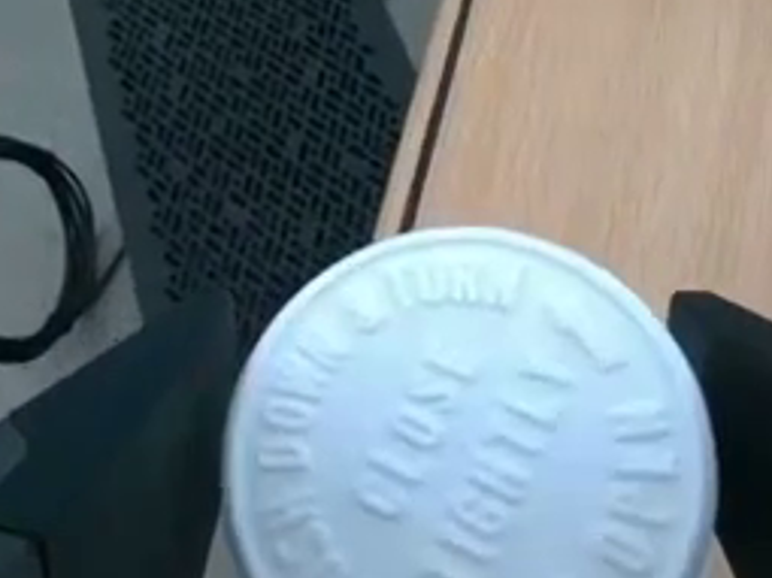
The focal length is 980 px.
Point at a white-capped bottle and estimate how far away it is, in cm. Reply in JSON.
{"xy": [473, 470], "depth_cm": 8.2}
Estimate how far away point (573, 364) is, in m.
0.086
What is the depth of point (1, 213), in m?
1.357
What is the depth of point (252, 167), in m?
0.709
